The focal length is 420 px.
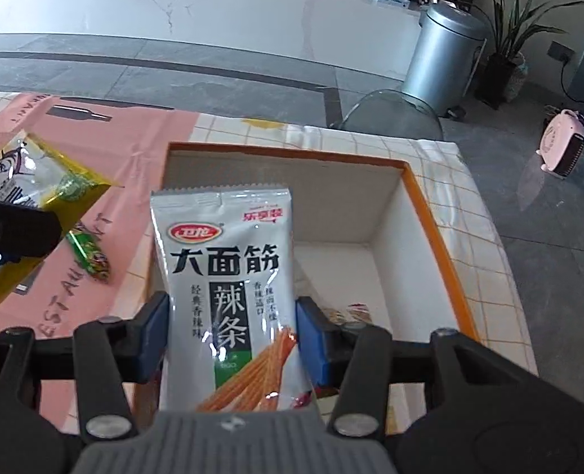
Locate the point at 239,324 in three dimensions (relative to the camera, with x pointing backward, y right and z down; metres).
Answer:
(-0.134, -0.017, 0.028)

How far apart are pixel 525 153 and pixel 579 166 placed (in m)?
0.371

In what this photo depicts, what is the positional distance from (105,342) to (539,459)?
0.084 m

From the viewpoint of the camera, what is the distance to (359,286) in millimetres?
410

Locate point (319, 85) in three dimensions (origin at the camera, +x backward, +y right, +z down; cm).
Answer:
(-151.7, 11.1, -56.6)

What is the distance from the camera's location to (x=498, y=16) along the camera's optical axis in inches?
58.86

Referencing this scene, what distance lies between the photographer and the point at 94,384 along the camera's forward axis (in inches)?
2.58

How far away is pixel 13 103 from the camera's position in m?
0.495

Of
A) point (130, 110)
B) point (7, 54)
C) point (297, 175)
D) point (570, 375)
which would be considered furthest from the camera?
point (7, 54)

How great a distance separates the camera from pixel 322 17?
58.59 inches

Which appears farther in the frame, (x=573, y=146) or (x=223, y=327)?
(x=573, y=146)

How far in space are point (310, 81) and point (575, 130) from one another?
106.2 centimetres

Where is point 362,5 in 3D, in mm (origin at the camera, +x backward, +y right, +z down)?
(-1446, 299, -884)

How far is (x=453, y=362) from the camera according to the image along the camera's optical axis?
0.257ft

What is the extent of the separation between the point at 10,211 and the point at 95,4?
174.1 cm

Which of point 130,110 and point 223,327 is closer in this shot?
point 223,327

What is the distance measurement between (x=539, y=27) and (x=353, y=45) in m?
0.838

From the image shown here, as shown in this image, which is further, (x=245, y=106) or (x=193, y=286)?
(x=245, y=106)

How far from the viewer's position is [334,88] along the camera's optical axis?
1.520 m

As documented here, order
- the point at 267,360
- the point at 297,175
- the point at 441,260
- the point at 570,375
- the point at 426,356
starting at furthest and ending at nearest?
the point at 570,375 → the point at 297,175 → the point at 441,260 → the point at 267,360 → the point at 426,356

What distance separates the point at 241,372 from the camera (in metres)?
0.126

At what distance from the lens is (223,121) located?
0.542m

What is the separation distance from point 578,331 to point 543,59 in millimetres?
1512
